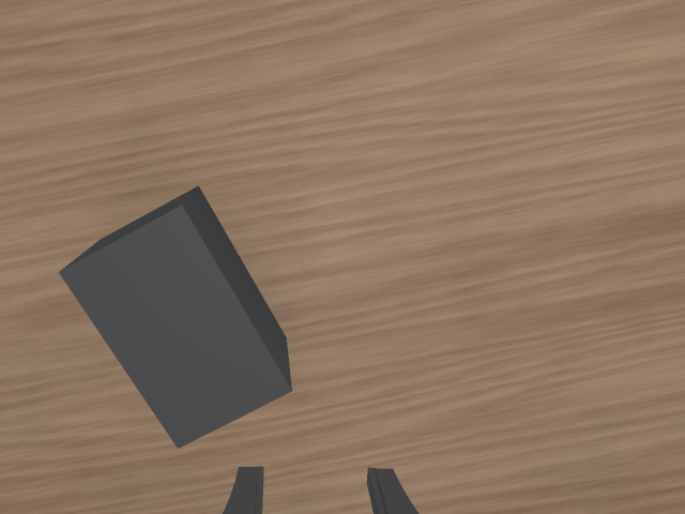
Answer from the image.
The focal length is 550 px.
does the tool need to go right to center on the block at (183,317) Answer: No
How much more forward travel do the fingers need to be level with the block at (183,317)? Answer: Looks like 3.4 centimetres.
Determine how far the end effector tips are from the point at (31,462). Answer: 13.7 centimetres.
